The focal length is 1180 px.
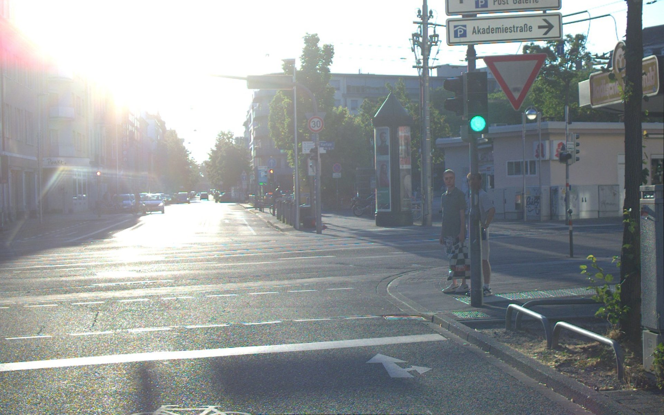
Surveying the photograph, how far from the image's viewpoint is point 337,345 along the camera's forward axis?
39.6 ft

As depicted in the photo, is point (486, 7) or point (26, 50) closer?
point (486, 7)

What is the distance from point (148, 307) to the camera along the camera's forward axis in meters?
16.3

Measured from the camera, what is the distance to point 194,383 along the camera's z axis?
31.7 feet

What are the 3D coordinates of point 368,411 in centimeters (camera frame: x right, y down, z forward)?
(28, 149, 850)

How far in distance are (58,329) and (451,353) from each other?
4.83m

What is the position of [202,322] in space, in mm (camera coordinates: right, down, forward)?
(-1546, 1438, 14420)

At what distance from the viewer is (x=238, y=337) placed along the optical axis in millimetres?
12767

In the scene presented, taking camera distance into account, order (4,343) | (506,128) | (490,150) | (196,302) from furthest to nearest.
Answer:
(490,150) → (506,128) → (196,302) → (4,343)

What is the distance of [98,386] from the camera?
942 centimetres

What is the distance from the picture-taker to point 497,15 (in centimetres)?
1552

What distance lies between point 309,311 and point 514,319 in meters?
3.03

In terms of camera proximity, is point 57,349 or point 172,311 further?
point 172,311

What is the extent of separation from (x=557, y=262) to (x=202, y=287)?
8.32 m

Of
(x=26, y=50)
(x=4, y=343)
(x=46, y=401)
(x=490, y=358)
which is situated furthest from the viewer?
(x=26, y=50)

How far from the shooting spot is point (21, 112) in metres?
68.4

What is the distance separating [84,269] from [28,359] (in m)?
12.6

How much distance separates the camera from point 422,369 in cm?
1040

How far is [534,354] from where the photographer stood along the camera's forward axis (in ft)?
36.3

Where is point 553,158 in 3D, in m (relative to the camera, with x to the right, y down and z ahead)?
(9.27, -1.85, 49.15)

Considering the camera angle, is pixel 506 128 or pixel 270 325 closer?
pixel 270 325

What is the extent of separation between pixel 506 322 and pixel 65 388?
19.2 ft

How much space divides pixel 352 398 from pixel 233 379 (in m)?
1.36
